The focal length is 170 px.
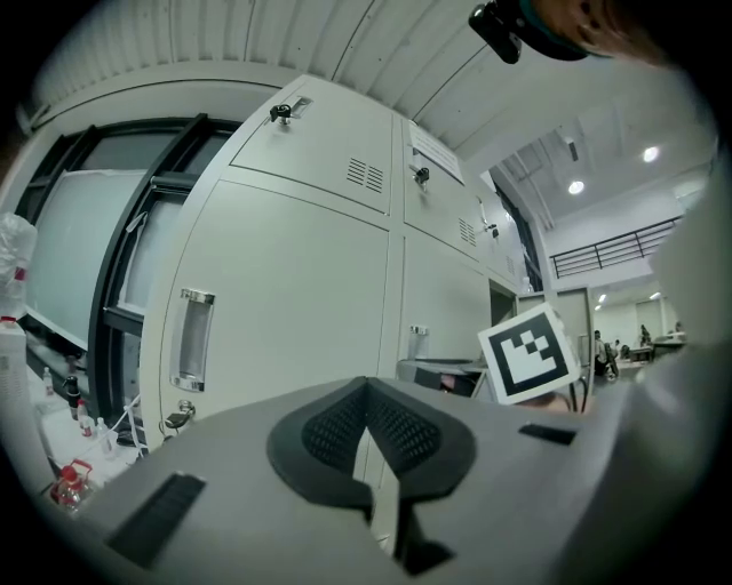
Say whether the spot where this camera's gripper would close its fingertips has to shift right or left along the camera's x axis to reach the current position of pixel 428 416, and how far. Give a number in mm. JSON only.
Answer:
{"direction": "right", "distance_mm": 19}

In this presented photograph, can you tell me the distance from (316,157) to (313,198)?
0.091 m

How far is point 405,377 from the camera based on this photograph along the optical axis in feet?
0.655

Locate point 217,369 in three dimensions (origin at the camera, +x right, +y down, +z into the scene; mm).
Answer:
(-154, 81, 141)

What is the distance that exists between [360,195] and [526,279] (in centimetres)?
92.6

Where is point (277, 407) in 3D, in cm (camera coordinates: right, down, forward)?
(-4.0, 5.3, 6.7)

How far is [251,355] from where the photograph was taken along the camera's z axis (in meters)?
0.160

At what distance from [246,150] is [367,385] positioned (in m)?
0.339

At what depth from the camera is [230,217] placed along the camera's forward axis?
169mm

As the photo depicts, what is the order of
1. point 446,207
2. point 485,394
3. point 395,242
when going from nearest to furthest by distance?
point 485,394, point 395,242, point 446,207

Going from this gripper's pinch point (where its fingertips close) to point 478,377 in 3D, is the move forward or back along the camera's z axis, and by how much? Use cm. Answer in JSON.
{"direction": "forward", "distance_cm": 2.1}

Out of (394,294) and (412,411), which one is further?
(394,294)

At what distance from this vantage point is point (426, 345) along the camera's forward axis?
261 millimetres

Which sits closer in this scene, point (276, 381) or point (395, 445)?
point (395, 445)

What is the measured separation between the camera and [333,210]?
0.232 meters

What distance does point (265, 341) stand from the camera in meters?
0.170

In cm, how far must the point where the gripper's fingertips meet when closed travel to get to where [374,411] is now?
2.5

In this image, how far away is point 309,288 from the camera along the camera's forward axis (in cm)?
20.0

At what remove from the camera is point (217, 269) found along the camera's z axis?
15.7cm

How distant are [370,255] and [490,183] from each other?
2.915 metres

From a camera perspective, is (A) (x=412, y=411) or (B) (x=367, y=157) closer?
(A) (x=412, y=411)

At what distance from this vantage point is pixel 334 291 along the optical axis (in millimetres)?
213

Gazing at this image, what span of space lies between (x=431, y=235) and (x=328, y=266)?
8.62 inches

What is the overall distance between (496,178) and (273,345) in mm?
5198

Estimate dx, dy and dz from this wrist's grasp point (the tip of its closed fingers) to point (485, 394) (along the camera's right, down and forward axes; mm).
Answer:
(91, 30, 3)

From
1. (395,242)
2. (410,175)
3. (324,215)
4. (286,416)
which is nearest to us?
(286,416)

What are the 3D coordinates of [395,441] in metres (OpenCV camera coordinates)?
(0.016, 0.079, 0.075)
